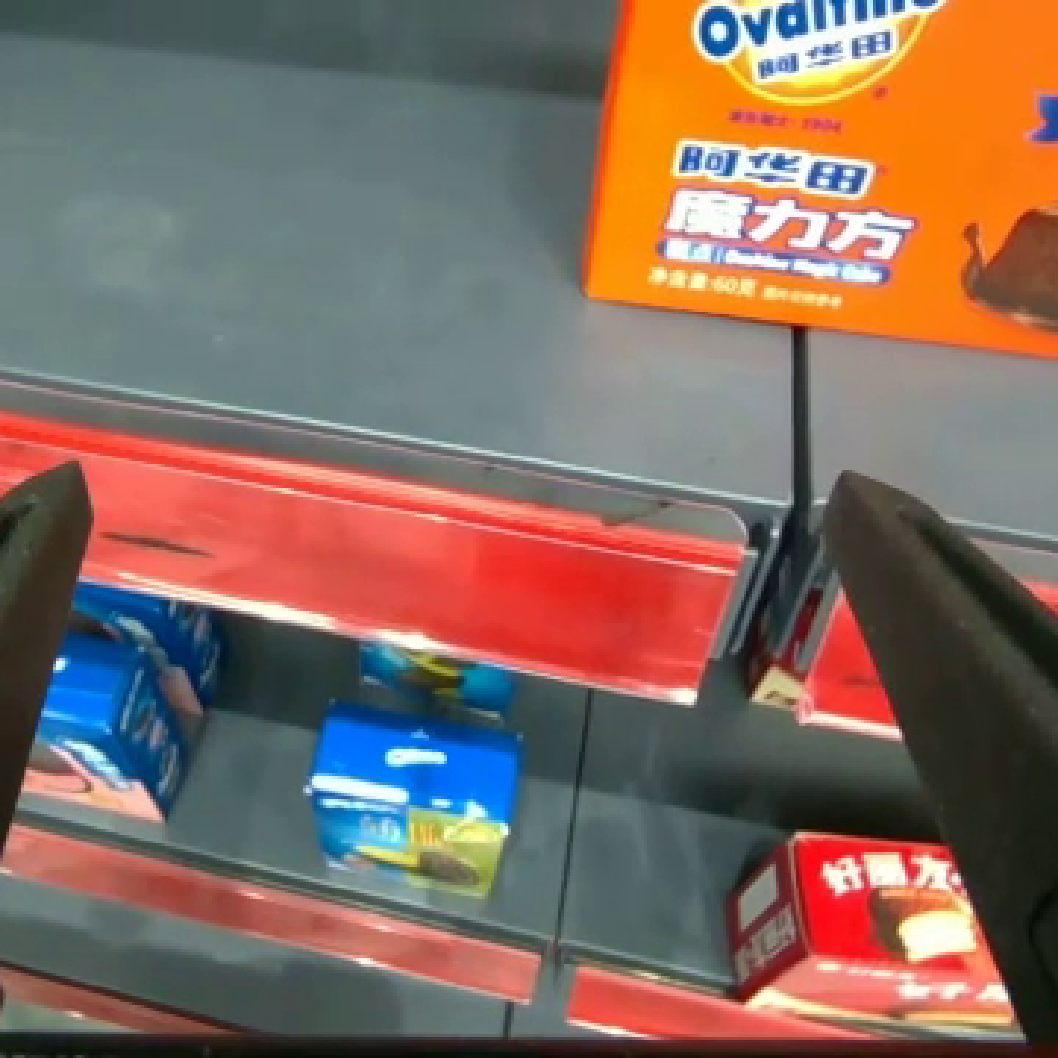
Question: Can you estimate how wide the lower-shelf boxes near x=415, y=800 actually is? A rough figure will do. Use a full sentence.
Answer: The width across the lower-shelf boxes near x=415, y=800 works out to 11 centimetres.

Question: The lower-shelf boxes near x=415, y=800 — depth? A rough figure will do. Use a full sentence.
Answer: From where the picture was taken, the lower-shelf boxes near x=415, y=800 is about 49 centimetres away.

